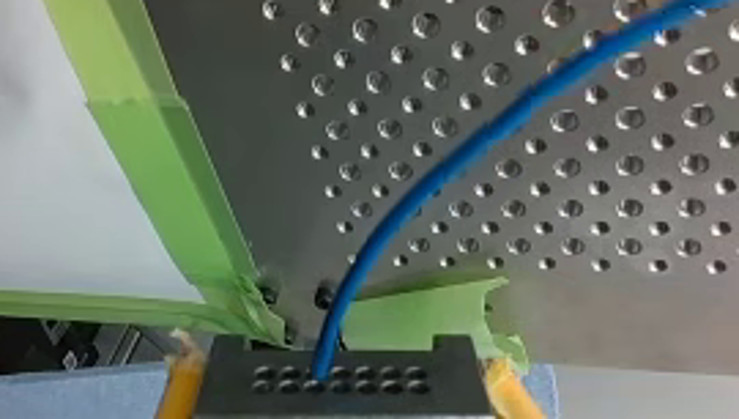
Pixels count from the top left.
Can you tell if the surface at (x=704, y=288) is more than 72cm away from the camera?
[A] No [B] Yes
Answer: A
For the log: distance between the surface at (x=88, y=343) and the surface at (x=354, y=160)?
[A] 76.0cm [B] 44.7cm [C] 220.2cm [D] 129.4cm
Answer: A
The surface at (x=704, y=288) is how far from the surface at (x=140, y=99)?
[A] 15.9cm [B] 23.0cm
Answer: B
Can you see whether the surface at (x=173, y=242) or the surface at (x=354, y=160) is farther from the camera?
[A] the surface at (x=354, y=160) [B] the surface at (x=173, y=242)
Answer: B
